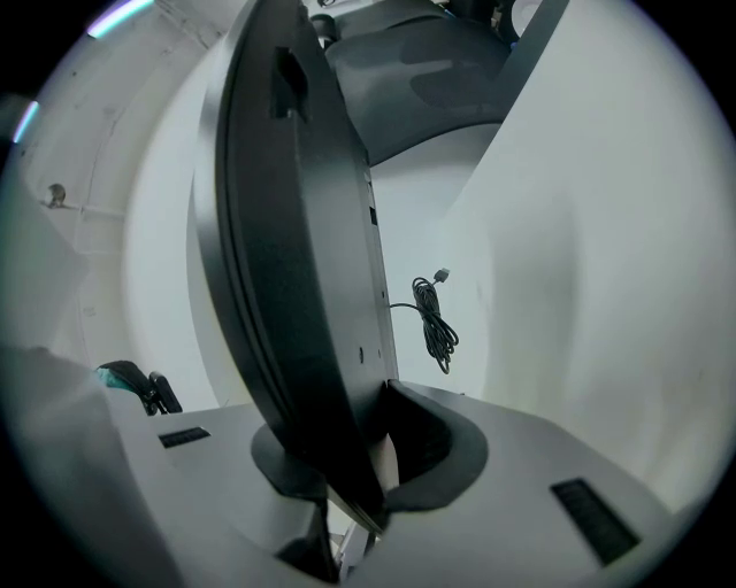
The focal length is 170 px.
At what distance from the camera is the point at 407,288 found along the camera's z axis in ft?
1.475

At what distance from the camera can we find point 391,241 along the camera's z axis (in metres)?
0.446

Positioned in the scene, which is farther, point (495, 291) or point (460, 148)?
point (460, 148)

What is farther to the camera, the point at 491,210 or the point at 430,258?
the point at 430,258

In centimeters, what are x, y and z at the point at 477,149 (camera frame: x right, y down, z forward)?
(31.9, -43.2, 38.1)

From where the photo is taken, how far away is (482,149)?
0.378 meters

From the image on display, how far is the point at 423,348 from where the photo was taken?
45.2 centimetres

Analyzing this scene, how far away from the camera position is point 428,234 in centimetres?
43.0

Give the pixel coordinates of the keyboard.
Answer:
[289,231]

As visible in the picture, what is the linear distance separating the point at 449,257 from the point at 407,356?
11.36 inches

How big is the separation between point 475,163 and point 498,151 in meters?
0.354

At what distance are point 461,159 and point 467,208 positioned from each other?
0.907 ft

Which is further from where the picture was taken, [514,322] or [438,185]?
[438,185]

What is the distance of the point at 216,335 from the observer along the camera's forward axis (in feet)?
1.541

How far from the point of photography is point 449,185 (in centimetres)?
40.9

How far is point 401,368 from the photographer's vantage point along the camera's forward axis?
46.8 cm

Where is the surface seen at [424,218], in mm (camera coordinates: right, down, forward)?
(143, -200, 428)

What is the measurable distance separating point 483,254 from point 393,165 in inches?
14.48
